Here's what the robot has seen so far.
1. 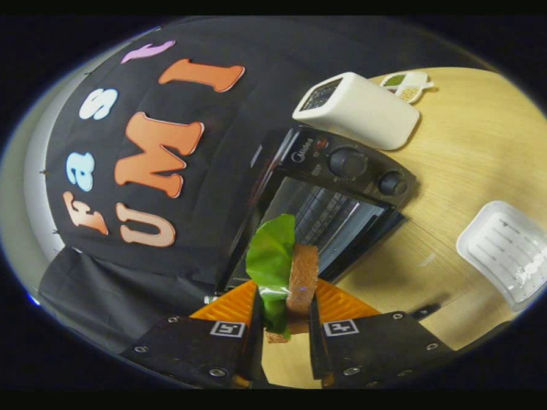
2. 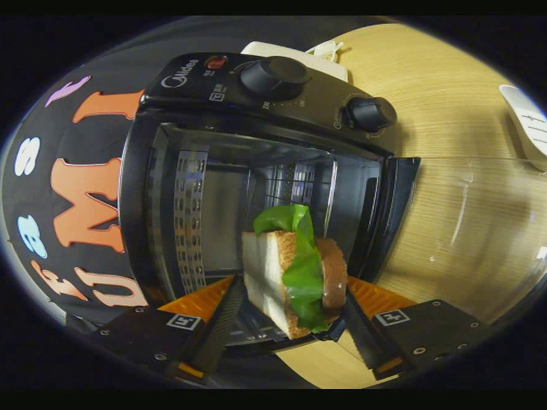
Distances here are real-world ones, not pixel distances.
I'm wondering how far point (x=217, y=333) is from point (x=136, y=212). About 8.4 centimeters
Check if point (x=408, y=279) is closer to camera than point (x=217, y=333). No
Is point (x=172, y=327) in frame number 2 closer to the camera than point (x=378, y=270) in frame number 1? Yes
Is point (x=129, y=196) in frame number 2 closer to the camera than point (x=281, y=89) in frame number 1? Yes
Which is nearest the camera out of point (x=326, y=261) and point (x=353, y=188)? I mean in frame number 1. Point (x=353, y=188)
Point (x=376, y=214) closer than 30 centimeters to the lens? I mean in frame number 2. Yes
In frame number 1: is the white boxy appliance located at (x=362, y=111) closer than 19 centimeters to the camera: No
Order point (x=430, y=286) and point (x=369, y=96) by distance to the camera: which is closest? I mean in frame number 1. Point (x=430, y=286)
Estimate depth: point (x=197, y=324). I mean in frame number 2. About 6.8 centimeters
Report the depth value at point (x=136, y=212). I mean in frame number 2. About 9.2 centimeters
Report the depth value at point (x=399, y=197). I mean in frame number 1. About 22.6 centimeters
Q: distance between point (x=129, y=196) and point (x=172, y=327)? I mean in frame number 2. About 7.8 centimeters
